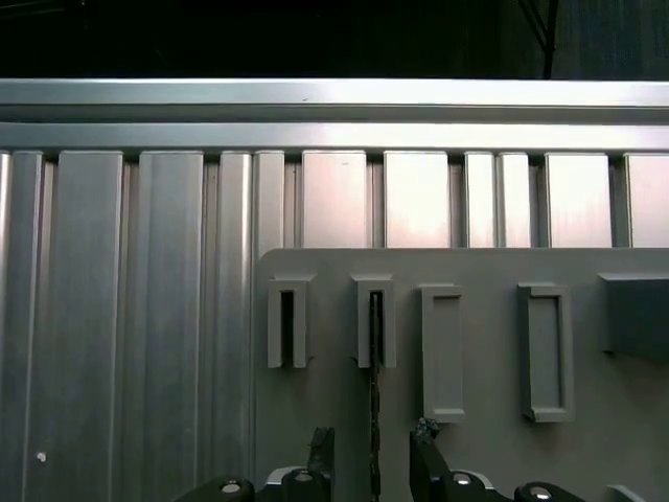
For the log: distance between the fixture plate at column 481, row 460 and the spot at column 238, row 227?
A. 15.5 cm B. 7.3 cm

A

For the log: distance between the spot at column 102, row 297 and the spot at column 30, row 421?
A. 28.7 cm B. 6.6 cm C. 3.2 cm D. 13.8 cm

B

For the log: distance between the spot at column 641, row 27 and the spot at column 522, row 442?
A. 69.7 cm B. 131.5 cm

B

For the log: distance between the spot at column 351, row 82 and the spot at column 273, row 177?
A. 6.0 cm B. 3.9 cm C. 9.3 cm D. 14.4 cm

A

